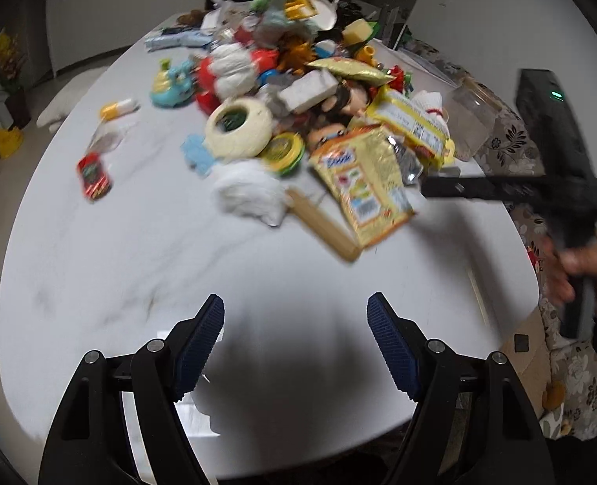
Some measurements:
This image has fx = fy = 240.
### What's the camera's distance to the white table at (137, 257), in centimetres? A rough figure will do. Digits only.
17

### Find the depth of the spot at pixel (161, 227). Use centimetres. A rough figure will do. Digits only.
18

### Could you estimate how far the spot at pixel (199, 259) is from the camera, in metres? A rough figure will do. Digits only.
0.18

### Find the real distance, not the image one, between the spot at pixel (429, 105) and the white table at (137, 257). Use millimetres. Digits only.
423

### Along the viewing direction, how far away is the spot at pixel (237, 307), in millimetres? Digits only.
170

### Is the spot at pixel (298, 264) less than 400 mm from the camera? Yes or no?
Yes.

